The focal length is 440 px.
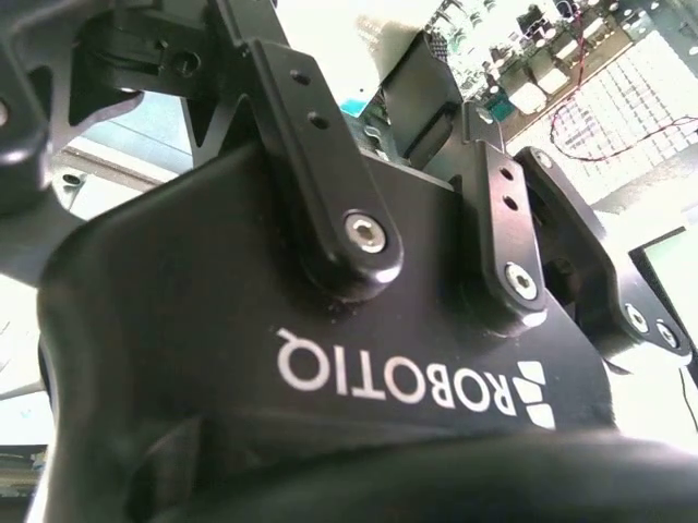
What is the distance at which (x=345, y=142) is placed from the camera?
0.09 metres

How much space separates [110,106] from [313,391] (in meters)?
0.10

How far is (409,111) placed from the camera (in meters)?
0.16

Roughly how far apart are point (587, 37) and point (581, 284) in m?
0.24

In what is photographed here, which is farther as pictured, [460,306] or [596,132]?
[596,132]

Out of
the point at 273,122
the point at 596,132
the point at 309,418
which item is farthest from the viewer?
the point at 596,132

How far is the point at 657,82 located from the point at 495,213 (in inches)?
9.07

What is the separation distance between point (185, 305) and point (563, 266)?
0.11 meters

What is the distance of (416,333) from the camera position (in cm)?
7.8

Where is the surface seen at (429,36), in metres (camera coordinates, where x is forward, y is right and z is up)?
(0.160, 0.031, 0.083)

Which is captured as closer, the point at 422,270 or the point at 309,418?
the point at 309,418

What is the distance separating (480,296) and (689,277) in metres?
1.79

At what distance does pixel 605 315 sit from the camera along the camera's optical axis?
10.7 centimetres

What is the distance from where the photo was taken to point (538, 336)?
0.302 ft

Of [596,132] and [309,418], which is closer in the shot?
[309,418]

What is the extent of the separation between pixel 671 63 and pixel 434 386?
0.28 metres

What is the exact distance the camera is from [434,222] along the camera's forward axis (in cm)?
9.7

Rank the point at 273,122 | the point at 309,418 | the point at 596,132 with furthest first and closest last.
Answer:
1. the point at 596,132
2. the point at 273,122
3. the point at 309,418

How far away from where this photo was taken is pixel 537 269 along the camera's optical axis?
9.3 centimetres

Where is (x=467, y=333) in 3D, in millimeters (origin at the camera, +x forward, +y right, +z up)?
(83, 23, -14)

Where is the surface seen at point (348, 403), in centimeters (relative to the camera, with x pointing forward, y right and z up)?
(6.5, 0.0, -2.2)

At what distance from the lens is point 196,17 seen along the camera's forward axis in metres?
0.11

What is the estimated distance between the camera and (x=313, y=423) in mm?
61
